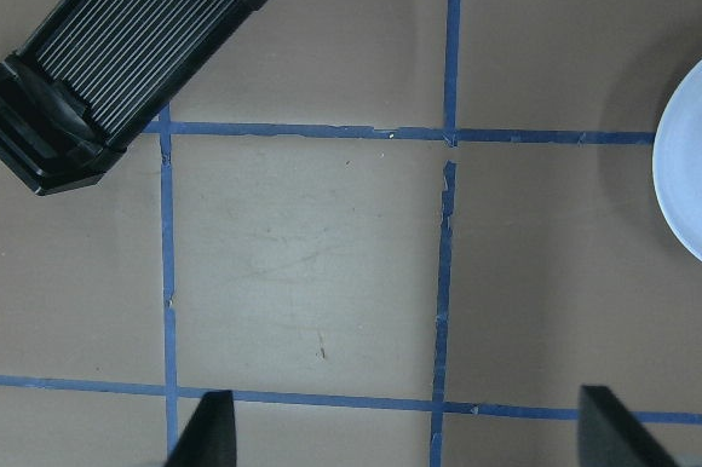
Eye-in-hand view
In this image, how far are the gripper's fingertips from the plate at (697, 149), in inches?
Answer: 15.5 inches
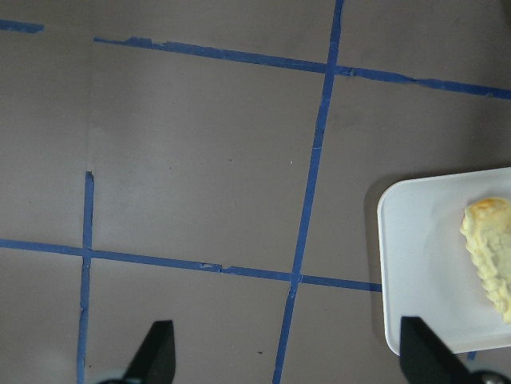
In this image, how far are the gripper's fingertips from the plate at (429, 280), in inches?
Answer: 13.4 inches
